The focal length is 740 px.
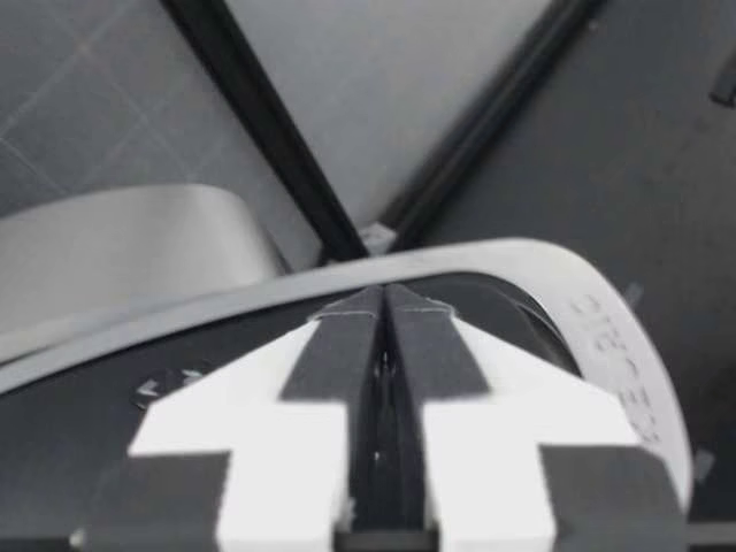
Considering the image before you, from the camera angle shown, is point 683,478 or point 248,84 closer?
point 683,478

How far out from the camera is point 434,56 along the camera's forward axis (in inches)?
19.38

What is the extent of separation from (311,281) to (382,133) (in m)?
0.291

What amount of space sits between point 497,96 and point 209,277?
1.230 ft

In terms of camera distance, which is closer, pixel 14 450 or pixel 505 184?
pixel 14 450

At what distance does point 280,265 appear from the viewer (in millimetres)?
261

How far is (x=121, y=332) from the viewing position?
21.1cm

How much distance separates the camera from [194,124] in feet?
1.228

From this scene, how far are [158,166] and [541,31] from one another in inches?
13.45

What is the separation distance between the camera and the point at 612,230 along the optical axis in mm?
508

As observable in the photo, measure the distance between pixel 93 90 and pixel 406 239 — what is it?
10.21 inches

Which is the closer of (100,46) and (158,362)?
(158,362)

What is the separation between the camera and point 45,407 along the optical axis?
20.1cm

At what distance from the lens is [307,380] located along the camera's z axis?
0.076m

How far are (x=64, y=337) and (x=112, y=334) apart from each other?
0.018 meters

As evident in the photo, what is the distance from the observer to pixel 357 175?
1.580 feet

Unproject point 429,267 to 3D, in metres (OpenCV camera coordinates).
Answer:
(0.011, -0.001, 0.207)

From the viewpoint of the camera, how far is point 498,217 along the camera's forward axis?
0.535 m

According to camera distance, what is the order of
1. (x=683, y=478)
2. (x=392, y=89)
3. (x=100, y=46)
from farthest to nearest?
(x=392, y=89) > (x=100, y=46) > (x=683, y=478)

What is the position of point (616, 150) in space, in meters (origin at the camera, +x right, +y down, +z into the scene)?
(0.164, -0.089, 0.532)

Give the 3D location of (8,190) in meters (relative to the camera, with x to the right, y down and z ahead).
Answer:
(-0.165, -0.035, 0.316)

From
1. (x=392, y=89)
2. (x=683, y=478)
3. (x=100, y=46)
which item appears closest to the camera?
(x=683, y=478)
